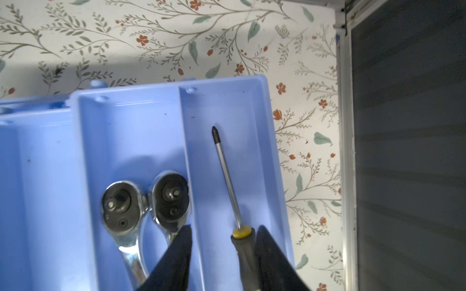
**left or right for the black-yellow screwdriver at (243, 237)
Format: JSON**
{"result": "right"}

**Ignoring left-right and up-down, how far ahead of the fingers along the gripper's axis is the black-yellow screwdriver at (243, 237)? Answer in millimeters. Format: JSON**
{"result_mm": 12}

